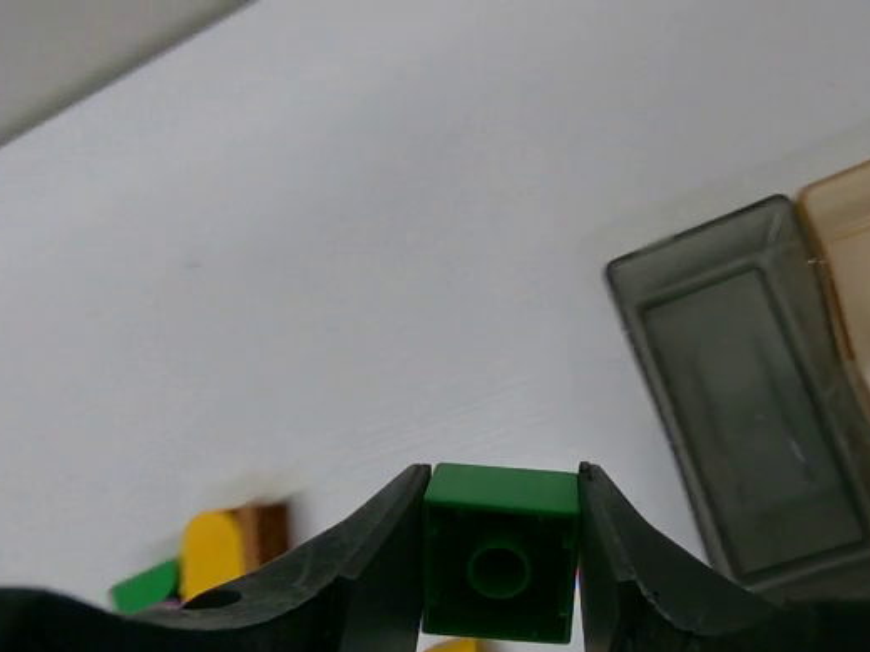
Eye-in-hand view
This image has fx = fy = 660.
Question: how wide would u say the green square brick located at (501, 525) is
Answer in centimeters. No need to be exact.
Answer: 3 centimeters

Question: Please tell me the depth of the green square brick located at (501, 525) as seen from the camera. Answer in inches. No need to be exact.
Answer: 5 inches

